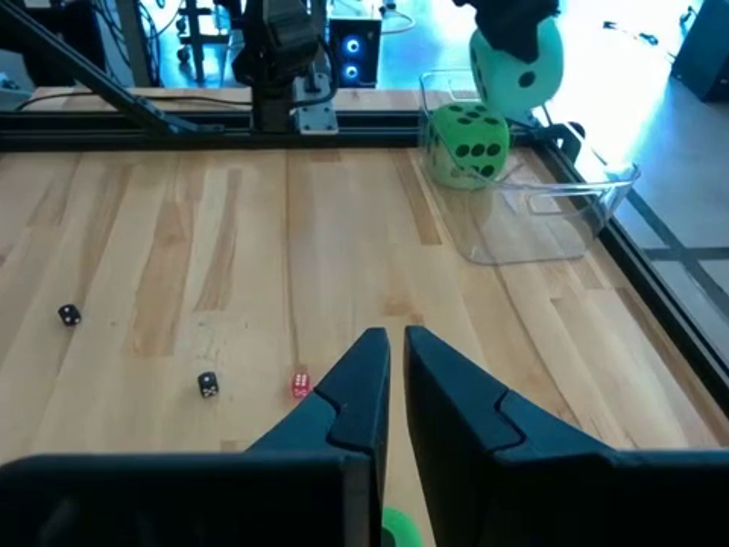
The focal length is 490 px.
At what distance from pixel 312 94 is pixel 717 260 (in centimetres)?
188.1

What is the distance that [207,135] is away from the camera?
2.071 feet

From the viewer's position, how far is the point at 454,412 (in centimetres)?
7.0

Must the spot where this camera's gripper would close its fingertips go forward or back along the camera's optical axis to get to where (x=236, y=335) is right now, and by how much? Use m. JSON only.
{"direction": "forward", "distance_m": 0.321}

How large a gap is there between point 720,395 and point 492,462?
1.510 feet

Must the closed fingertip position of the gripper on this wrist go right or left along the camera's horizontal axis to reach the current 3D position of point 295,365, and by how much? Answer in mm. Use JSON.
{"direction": "left", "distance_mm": 67}

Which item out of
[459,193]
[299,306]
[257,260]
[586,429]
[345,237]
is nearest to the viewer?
[586,429]

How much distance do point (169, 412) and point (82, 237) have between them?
0.242 m

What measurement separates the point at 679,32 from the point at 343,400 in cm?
450.9

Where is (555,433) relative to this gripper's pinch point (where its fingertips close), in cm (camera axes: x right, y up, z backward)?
(1.5, -0.2, 4.7)

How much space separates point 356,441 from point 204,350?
382 millimetres

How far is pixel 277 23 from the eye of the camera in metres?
0.542

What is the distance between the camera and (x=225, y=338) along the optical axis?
426 mm

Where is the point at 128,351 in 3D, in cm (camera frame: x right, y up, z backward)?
(-19.7, -6.5, -40.8)

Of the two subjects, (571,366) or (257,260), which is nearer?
(571,366)

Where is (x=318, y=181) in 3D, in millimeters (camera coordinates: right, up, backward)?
(-57, 113, -609)

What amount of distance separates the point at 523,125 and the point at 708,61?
10.556 feet

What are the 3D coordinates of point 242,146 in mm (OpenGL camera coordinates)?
(-161, 167, -647)

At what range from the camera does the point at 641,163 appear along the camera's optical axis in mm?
2402

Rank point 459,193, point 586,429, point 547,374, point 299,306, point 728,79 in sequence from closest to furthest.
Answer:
1. point 586,429
2. point 547,374
3. point 299,306
4. point 459,193
5. point 728,79

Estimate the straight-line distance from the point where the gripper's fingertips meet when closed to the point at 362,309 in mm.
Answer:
353

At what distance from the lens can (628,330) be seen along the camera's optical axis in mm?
467

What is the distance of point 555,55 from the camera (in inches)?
19.24

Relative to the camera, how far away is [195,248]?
0.506 m

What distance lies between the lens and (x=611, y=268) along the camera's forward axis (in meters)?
0.531

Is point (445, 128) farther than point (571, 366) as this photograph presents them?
Yes

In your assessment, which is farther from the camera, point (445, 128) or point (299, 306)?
point (445, 128)
